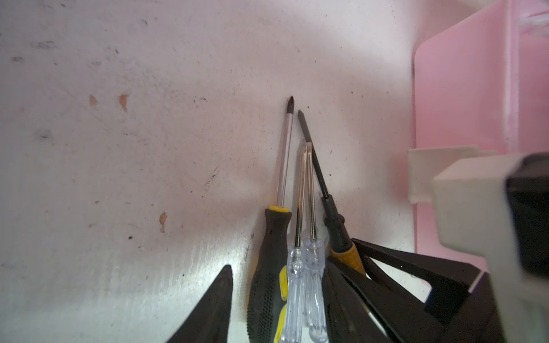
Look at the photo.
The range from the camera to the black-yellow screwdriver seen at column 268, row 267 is 121 mm.
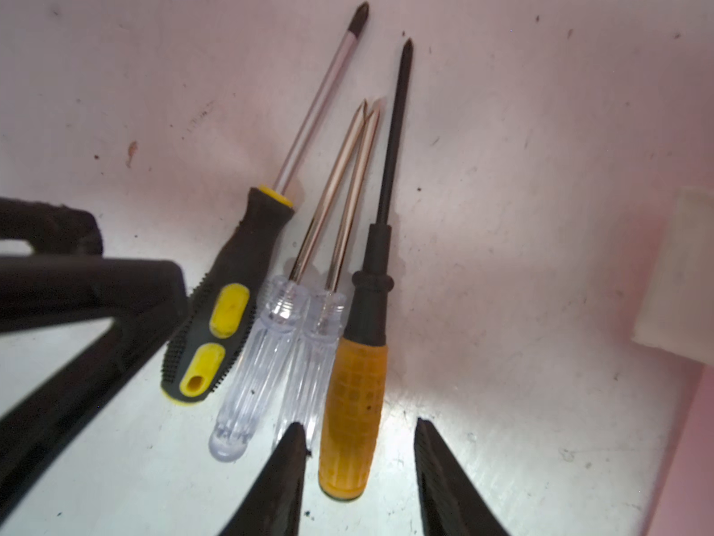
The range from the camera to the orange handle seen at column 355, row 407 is 107 mm.
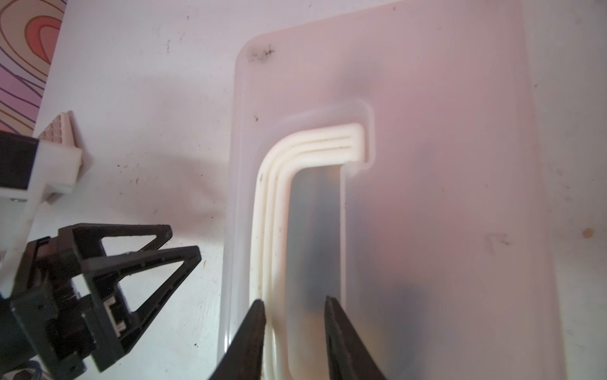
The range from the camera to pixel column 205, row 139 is 286 mm.
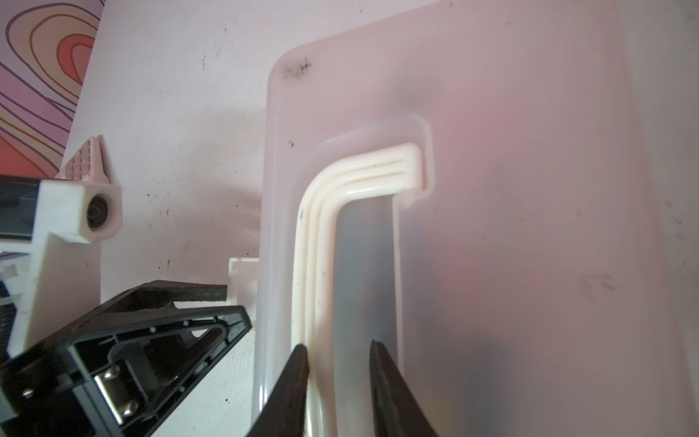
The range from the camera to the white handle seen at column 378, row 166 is 95 mm.
